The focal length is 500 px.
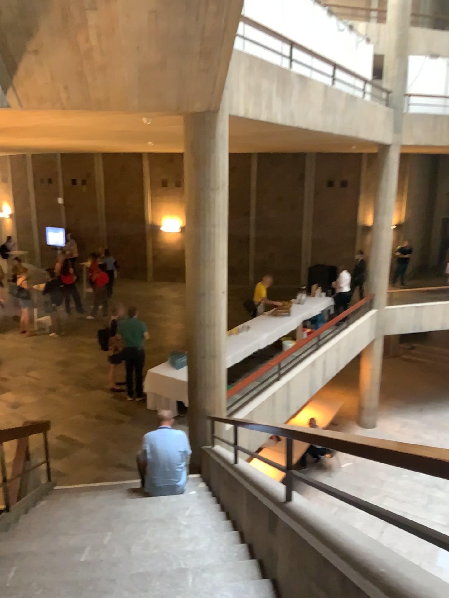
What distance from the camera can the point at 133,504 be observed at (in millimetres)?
4750

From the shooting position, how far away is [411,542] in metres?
1.77

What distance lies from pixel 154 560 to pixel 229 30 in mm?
4292

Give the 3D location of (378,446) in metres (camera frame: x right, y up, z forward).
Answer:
(0.48, -0.47, 1.54)

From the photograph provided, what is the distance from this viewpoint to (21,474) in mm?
4805

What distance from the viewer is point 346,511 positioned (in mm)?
2309

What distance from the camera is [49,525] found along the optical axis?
13.7 feet

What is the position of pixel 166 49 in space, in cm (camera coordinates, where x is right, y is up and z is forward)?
(-52, 220, 453)

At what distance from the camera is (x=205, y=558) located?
125 inches

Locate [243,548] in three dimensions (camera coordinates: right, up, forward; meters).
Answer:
(0.13, -1.72, 3.36)

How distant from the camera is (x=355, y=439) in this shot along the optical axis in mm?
1733

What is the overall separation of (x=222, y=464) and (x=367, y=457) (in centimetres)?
308

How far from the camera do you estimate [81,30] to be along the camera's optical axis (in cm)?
432

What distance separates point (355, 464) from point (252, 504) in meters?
1.17

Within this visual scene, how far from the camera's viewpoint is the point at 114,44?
4.47m
